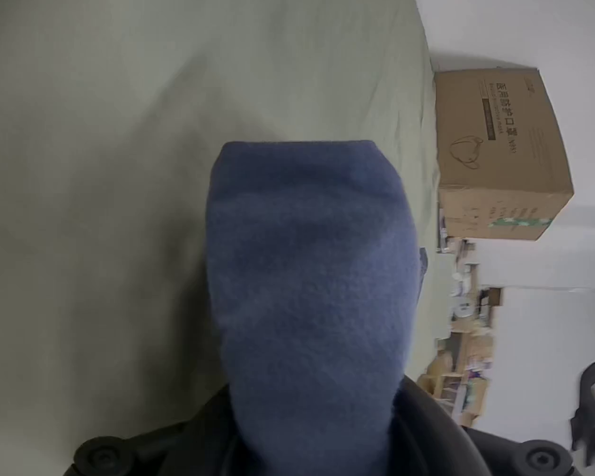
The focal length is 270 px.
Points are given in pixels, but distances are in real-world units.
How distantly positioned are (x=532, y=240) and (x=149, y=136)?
146.0cm

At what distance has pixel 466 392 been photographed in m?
2.002

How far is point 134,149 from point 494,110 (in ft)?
3.752

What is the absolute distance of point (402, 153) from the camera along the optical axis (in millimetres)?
330

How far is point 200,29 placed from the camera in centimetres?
7.7

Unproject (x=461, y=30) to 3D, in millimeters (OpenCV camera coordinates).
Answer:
(595, -801, 685)

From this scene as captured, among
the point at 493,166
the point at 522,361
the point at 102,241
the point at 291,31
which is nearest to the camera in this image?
the point at 102,241

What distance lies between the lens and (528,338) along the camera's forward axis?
209.8 cm

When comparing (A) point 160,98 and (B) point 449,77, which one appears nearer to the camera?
(A) point 160,98

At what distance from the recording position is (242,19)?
0.300ft

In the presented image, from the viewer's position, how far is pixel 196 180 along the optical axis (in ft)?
0.288

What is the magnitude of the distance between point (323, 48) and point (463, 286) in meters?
1.311

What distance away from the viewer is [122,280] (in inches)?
2.67

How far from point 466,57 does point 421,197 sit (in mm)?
903

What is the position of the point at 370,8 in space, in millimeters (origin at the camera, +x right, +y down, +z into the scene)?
(75, -261, 224)

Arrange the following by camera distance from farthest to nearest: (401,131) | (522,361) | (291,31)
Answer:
(522,361) → (401,131) → (291,31)

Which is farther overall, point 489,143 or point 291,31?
point 489,143

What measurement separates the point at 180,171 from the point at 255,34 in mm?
75

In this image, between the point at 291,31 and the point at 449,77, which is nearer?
the point at 291,31

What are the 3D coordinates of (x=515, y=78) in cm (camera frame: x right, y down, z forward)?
(88.1, -67.7, 73.1)

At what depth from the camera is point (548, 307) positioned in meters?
2.066

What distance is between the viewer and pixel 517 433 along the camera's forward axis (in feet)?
5.800
